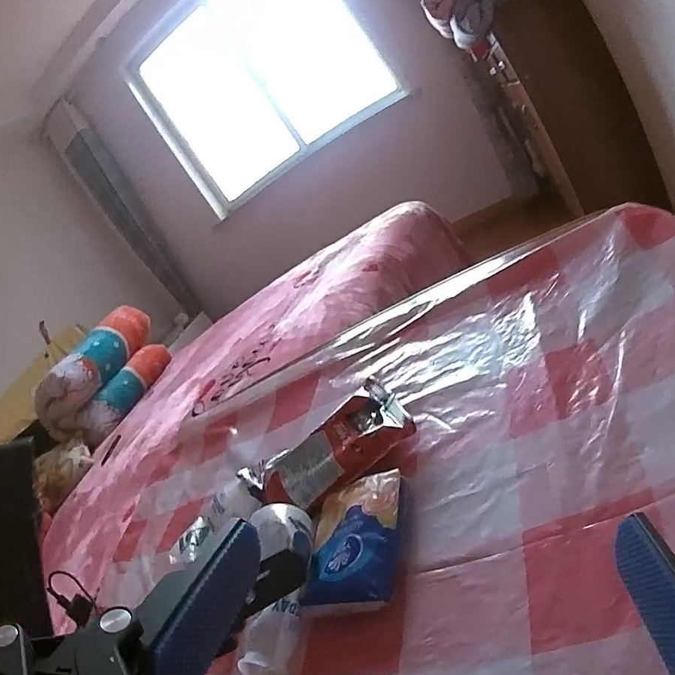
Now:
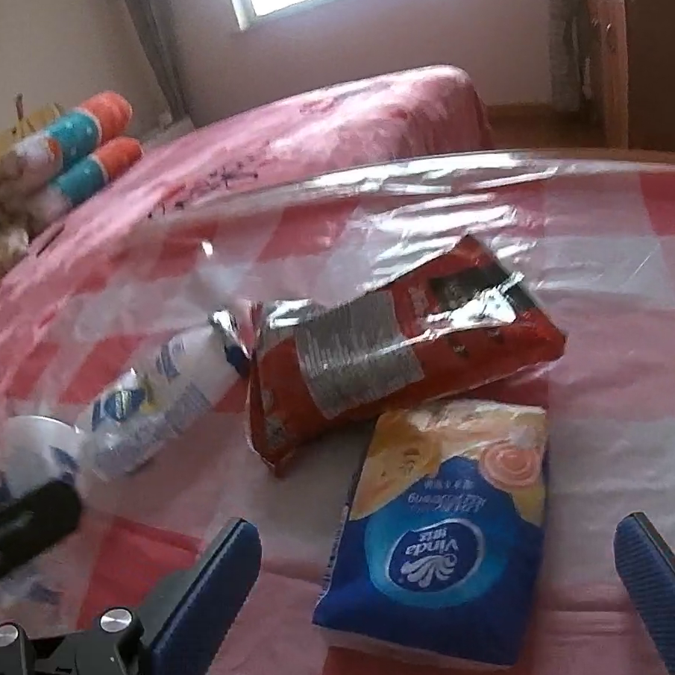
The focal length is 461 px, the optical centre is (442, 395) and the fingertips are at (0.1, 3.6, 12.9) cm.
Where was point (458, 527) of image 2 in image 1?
[350, 538]
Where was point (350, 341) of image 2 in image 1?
[307, 464]
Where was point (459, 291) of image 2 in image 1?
[363, 417]
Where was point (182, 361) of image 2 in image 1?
[225, 502]
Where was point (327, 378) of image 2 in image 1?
[297, 488]
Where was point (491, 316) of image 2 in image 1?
[374, 426]
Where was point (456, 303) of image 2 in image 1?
[361, 425]
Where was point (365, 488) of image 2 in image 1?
[318, 538]
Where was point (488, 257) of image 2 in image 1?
[379, 390]
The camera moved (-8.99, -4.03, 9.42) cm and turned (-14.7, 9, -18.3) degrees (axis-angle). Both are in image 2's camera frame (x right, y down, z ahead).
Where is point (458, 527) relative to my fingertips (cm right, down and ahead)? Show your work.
In image 1: (350, 538)
Lens distortion: small
Corrected for the turn = (350, 538) rotated by (14.7, -9, 18.3) degrees = (255, 373)
Shift in x = 255 − 458 = -203 px
Pixels from centre = 255 − 442 = -187 px
Depth = (focal length × move right − pixels from centre × move ahead) ÷ shift = (461 × (-8.99) − (-187) × 9.42) ÷ (-203) = (-4144.39 − (-1761.54)) ÷ (-203) = -2382.85 ÷ (-203) = 11.7 cm
Right of the camera ≈ 0.4 cm
Down from the camera ≈ 3.5 cm
Offset = (right, down, depth) − fingertips = (0.4, 3.5, 11.7) − (0.1, 3.6, 12.9) = (0.3, -0.1, -1.2) cm
Would the fingertips close on that exact spot? yes
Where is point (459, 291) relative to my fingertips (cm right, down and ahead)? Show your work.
In image 1: (363, 417)
Lens distortion: small
Corrected for the turn = (363, 417) rotated by (14.7, -9, 18.3) degrees = (300, 257)
Shift in x = 300 − 459 = -159 px
Pixels from centre = 300 − 442 = -142 px
Depth = (focal length × move right − pixels from centre × move ahead) ÷ shift = (461 × (-8.99) − (-142) × 9.42) ÷ (-159) = (-4144.39 − (-1337.64)) ÷ (-159) = -2806.75 ÷ (-159) = 17.7 cm
Right of the camera = (x − centre x) × depth ÷ focal length = (459 − 442) × 17.7 ÷ 461 = 0.7 cm
Down from the camera = (y − centre y) × depth ÷ focal length = (291 − 395) × 17.7 ÷ 461 = -4.0 cm
Offset = (right, down, depth) − fingertips = (0.7, -4.0, 17.7) − (0.1, 3.6, 12.9) = (0.6, -7.6, 4.8) cm
Would the fingertips close on that exact spot? no
